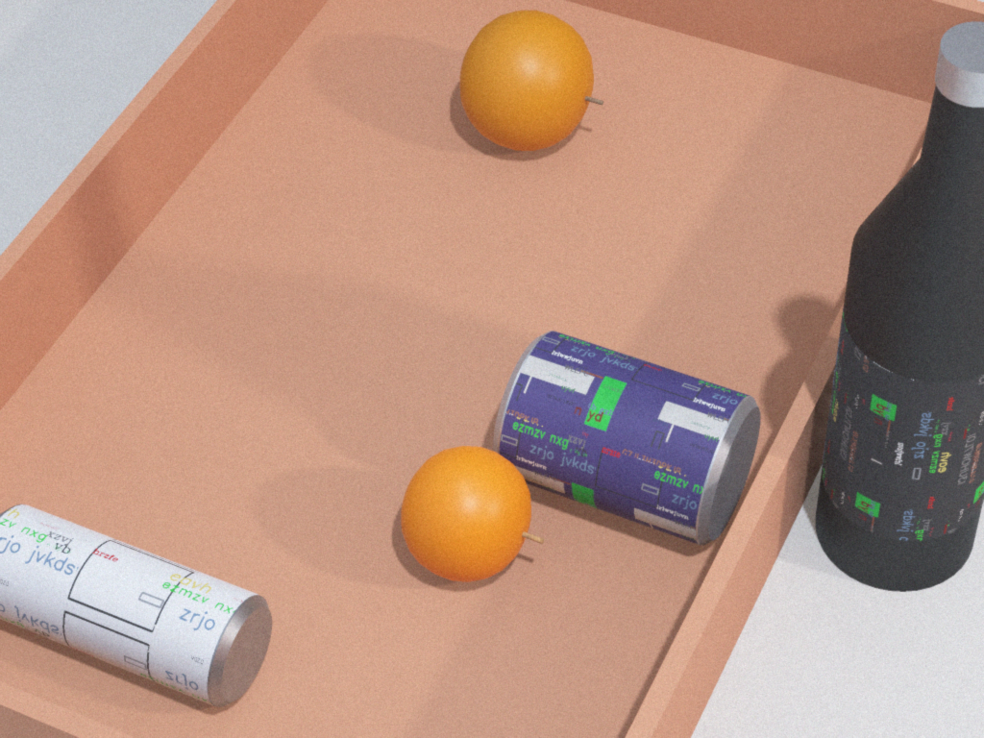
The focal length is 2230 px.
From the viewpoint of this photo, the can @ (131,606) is 39 in away.
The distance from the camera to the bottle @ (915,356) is 37 in.
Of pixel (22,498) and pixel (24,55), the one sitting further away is pixel (24,55).
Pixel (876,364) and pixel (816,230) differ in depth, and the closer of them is pixel (876,364).
